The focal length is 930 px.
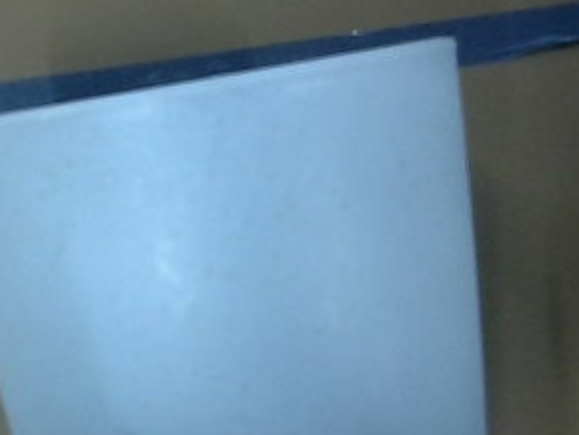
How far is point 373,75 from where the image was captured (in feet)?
0.39

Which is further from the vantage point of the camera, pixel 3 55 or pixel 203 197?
pixel 3 55

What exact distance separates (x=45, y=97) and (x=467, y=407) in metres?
0.10

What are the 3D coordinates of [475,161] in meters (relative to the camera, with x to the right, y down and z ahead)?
(0.038, -0.012, 0.194)

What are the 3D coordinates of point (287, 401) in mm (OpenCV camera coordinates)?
(0, 24, 122)

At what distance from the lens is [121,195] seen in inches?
4.56

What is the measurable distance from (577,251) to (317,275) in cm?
9.6

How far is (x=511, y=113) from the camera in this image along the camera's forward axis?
195 millimetres

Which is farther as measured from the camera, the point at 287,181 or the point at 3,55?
the point at 3,55

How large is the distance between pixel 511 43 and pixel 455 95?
0.07 m

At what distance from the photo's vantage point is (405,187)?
4.89 inches

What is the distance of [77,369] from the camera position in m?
0.12

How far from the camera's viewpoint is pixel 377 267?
12.3 centimetres

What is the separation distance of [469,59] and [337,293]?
8.8 cm

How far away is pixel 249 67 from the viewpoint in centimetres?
18.4

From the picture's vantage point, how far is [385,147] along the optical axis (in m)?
0.12

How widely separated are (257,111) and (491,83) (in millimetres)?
93

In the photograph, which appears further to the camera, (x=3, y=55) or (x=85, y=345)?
(x=3, y=55)

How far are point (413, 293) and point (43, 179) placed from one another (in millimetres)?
51

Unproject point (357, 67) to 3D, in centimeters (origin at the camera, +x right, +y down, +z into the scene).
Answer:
(0.8, -1.9, 11.8)

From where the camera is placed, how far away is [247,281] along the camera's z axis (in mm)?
118
